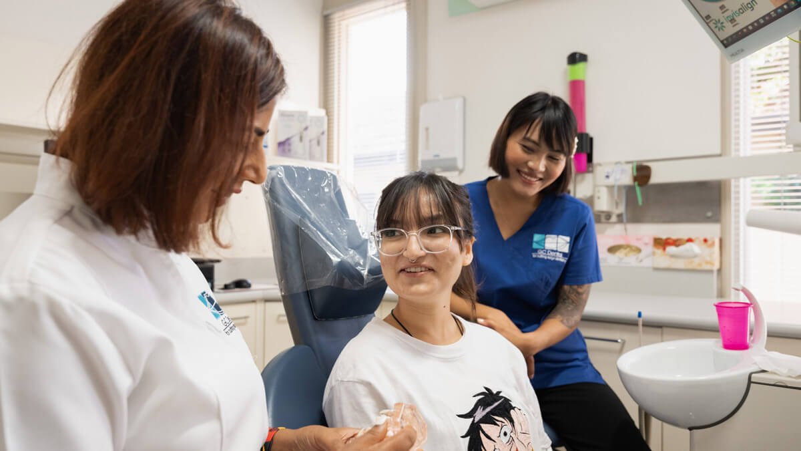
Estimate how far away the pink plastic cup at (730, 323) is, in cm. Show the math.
Edges: (732, 301), (732, 350)
Physical size across the view ~ 11.6 cm
Size in pixels = 350 - 301 = 49 px
Focal length ~ 550 px
Depth = focal length * physical size / size in pixels = 550 * 11.6 / 49 = 130.2 cm
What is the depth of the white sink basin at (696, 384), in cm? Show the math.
Edges: (624, 387), (758, 370)
Physical size across the view ~ 29.1 cm
Size in pixels = sqrt((758 - 624)**2 + (387 - 370)**2) = 135 px
Depth = focal length * physical size / size in pixels = 550 * 29.1 / 135 = 118.6 cm
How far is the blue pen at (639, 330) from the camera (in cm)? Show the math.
Edges: (639, 310), (639, 345)
Physical size across the view ~ 11.0 cm
Size in pixels = 345 - 310 = 35 px
Depth = focal length * physical size / size in pixels = 550 * 11.0 / 35 = 172.9 cm
